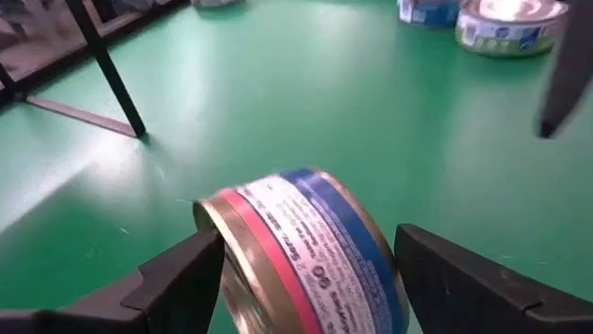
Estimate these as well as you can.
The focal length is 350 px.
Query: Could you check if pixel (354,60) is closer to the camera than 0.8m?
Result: Yes
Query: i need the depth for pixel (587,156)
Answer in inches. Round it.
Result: ~9in
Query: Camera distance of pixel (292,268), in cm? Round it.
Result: ~10cm
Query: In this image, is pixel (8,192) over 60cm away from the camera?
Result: No
